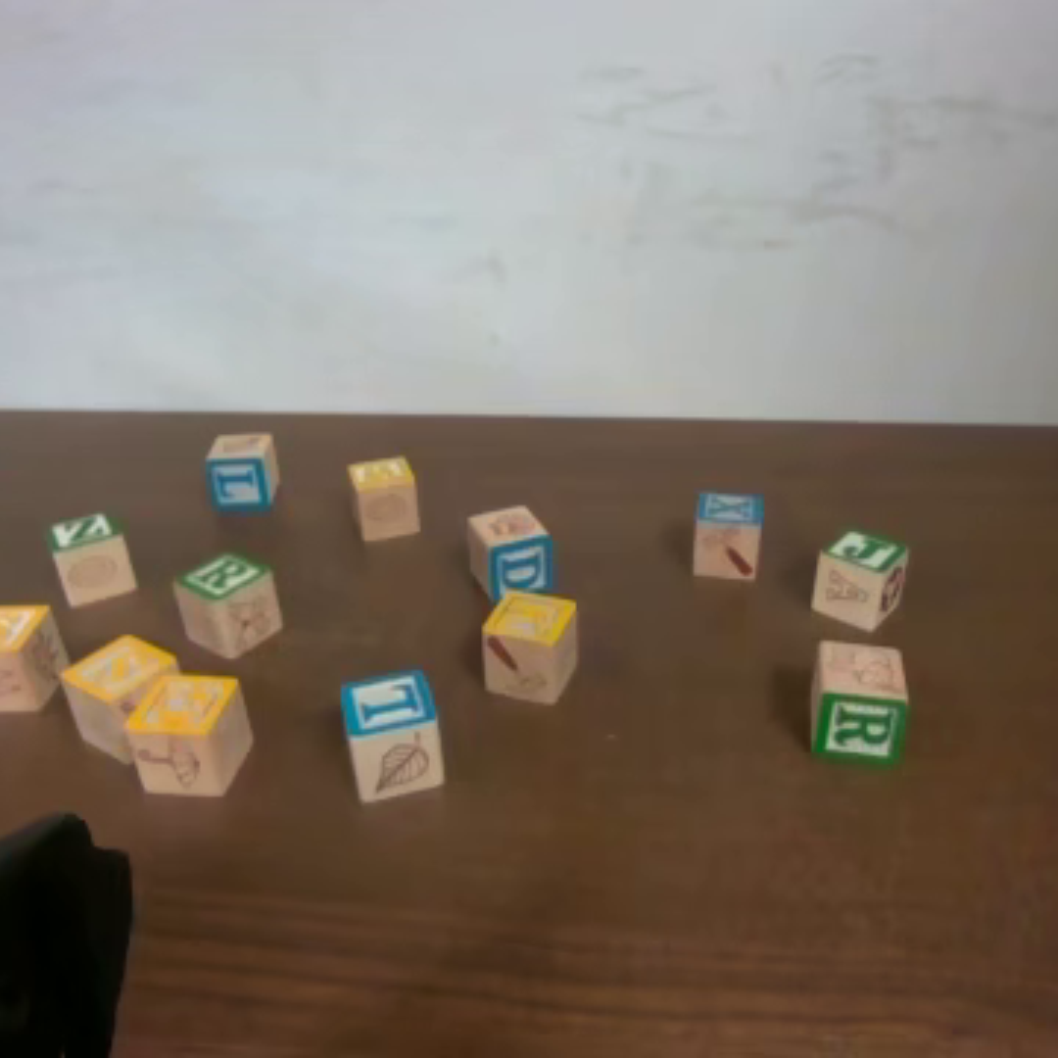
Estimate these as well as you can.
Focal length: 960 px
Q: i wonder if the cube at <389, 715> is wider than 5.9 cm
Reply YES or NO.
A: NO
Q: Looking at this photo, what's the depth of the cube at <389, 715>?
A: Around 32.7 cm
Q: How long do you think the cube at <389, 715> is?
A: Around 4.2 cm
